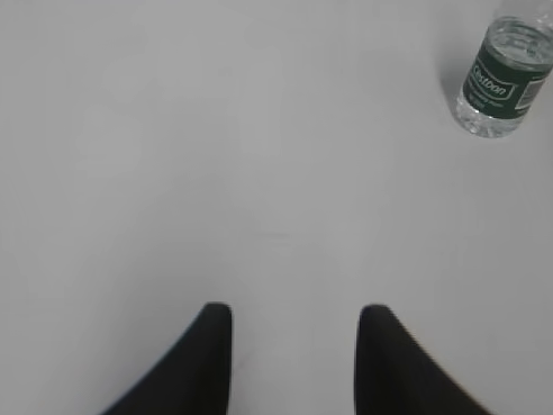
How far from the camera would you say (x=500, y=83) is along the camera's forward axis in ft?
1.38

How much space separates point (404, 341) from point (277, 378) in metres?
0.25

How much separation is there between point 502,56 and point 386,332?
1.195 feet

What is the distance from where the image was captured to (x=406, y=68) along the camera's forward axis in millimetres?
524

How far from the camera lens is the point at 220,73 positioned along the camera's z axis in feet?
1.66

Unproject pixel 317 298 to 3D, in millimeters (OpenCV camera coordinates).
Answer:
(28, 61, 374)

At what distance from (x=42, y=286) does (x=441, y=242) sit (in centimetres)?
27.7

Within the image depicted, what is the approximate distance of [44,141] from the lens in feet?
1.47

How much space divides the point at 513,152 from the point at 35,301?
0.38 meters

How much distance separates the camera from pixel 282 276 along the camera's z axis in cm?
38.3

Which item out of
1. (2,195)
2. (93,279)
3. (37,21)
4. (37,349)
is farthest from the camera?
(37,21)

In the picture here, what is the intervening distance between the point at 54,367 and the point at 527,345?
29.5 cm

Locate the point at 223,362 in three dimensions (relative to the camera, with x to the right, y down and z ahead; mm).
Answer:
(-10, 28, 104)

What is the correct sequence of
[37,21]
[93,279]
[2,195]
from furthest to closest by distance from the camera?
[37,21], [2,195], [93,279]

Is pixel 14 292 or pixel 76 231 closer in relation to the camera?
pixel 14 292

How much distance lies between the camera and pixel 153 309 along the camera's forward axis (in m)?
0.36

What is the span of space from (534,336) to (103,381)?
27.2 centimetres

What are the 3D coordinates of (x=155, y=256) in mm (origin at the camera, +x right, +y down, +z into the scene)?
(-84, 34, 388)

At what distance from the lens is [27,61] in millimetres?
503

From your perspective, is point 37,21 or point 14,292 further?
point 37,21

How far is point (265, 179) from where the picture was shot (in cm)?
43.4

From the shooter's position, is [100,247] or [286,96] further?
[286,96]

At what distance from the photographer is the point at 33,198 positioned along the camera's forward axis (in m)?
0.41
